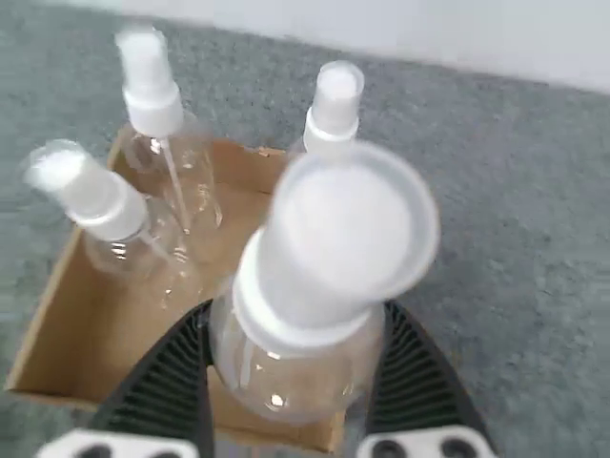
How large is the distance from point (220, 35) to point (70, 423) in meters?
0.398

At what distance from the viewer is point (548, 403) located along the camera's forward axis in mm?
337

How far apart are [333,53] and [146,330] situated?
34.9cm

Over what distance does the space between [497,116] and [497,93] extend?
1.27 inches

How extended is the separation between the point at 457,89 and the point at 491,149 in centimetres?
7.9

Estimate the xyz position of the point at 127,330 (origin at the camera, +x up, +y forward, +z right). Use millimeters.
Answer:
(-75, 323, -139)

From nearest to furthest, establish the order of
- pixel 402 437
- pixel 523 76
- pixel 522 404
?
pixel 402 437 < pixel 522 404 < pixel 523 76

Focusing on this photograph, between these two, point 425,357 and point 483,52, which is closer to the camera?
point 425,357

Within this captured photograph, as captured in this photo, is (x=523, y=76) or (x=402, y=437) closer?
(x=402, y=437)

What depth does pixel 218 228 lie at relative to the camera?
0.371 m

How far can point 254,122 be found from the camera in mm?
433

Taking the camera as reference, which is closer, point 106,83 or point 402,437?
point 402,437

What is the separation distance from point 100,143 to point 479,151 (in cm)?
36.3

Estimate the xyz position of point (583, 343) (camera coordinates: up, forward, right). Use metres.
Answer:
(-0.095, 0.359, 0.225)

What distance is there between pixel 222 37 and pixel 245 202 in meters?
0.214

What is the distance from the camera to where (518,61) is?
45.6 cm

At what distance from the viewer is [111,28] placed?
18.32 inches

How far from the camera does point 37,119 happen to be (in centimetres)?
40.1

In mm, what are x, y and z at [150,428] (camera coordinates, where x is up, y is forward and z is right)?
(-38, 82, -31)

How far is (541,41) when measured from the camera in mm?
430

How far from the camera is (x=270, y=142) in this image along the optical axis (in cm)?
42.6

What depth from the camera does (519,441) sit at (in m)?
0.324

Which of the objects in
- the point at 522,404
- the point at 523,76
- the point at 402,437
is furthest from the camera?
the point at 523,76
